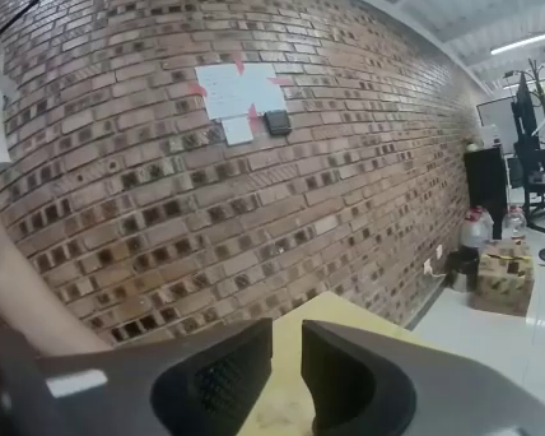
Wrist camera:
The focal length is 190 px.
depth separation pixel (224, 228) to pixel (427, 213) (centimetres):
47.7
range delta pixel (346, 295) minus pixel (166, 154) (centimetres):
26.4
3D dist pixel (166, 154) to pixel (427, 213) (centimetres):
148.6
lens-to-pixel (191, 235) distance (centimetres):
56.7
distant one of pixel (446, 254), pixel (227, 288):
pixel (446, 254)
distance between pixel (346, 295) and pixel (227, 288) (centimetres):
54.1
estimated 3D distance, pixel (446, 254) to pixel (224, 228) (centimetres):
173.1
